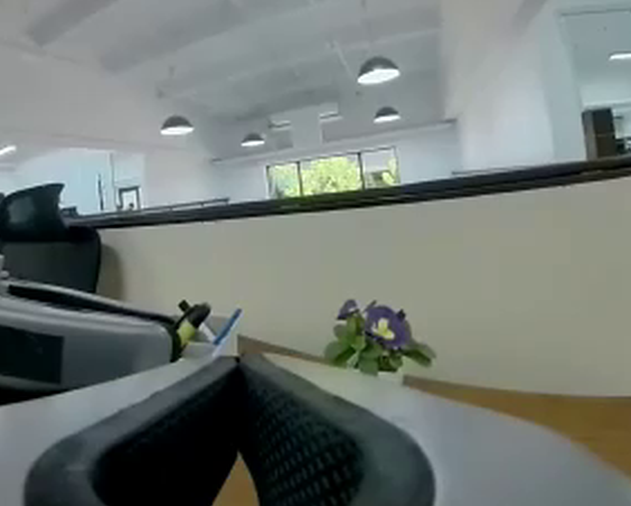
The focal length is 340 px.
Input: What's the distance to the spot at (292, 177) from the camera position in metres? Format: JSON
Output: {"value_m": 5.82}
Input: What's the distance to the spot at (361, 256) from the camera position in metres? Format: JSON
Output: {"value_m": 0.74}
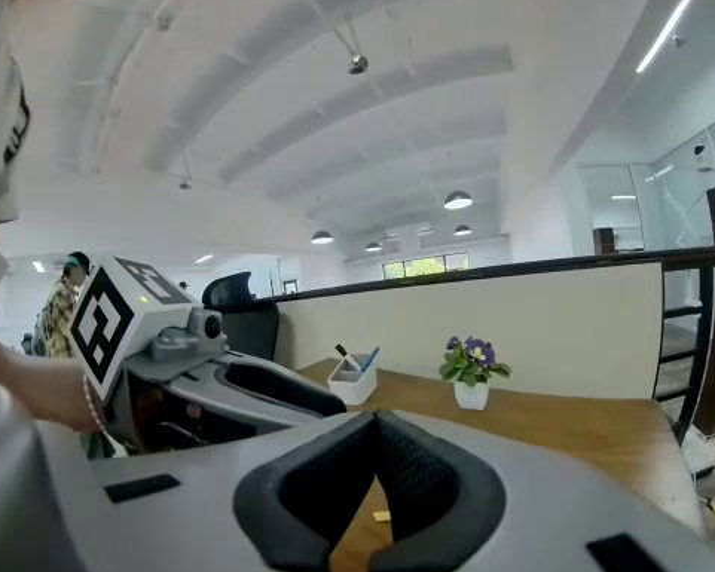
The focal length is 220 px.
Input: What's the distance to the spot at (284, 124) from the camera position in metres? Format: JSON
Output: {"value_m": 3.06}
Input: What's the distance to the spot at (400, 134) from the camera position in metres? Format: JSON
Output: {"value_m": 3.46}
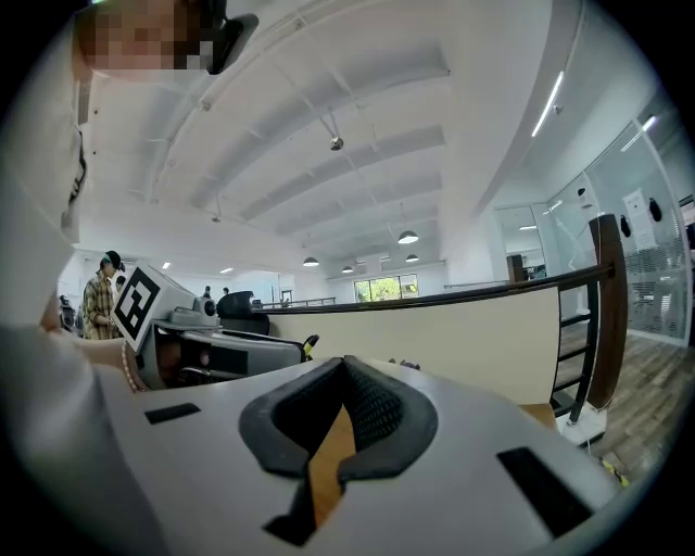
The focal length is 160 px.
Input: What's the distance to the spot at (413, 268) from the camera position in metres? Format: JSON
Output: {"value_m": 5.59}
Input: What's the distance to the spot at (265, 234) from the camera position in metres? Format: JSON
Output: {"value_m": 4.97}
